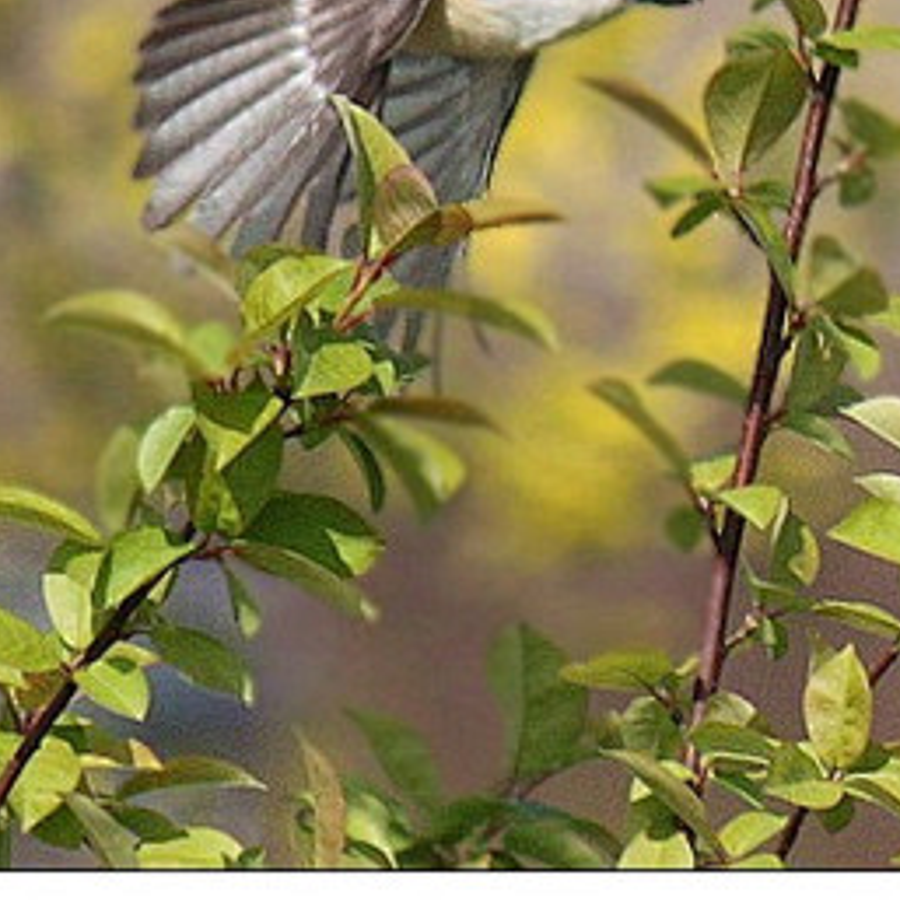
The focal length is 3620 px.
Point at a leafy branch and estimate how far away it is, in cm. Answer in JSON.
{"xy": [842, 15], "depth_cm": 86.9}
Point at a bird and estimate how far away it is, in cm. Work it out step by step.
Position in the image: (341, 29)
Opposite edges: (159, 15), (691, 1)
Apparent size = sqrt((691 - 159)^2 + (15 - 1)^2) = 532 px
Actual size ≈ 15.1 cm
Depth = focal length * actual size / apparent size = 3620 * 15.1 / 532 = 102.7 cm
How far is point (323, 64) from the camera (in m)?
0.996
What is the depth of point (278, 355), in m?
0.812
